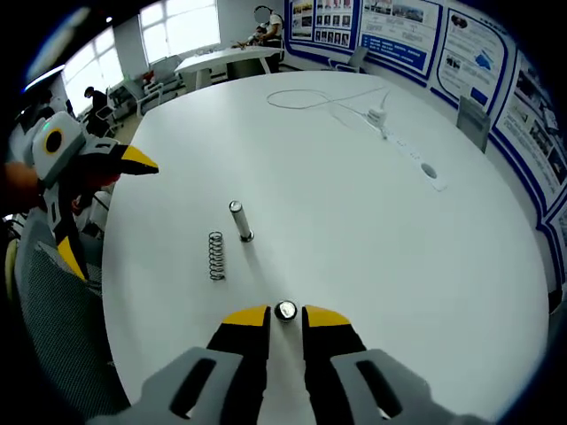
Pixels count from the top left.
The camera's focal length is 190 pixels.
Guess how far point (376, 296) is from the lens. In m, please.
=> It's about 0.168 meters away.
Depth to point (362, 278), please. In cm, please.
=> Somewhere near 18.0 centimeters.
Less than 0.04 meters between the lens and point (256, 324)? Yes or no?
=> no
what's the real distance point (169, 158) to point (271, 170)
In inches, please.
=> Approximately 8.0 inches.
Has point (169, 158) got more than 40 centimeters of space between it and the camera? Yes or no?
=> no
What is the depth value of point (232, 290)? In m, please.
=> That's 0.172 meters.
